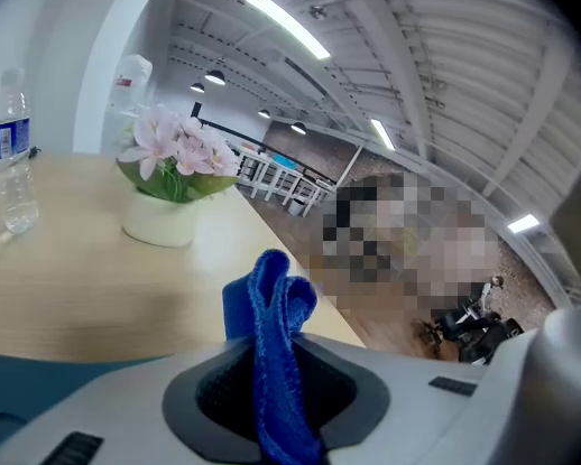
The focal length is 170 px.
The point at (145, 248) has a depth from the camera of 8 in.
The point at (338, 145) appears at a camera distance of 186 in.
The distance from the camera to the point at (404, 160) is 152 in.
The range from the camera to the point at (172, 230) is 9 in.
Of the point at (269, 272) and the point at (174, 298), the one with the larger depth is the point at (174, 298).
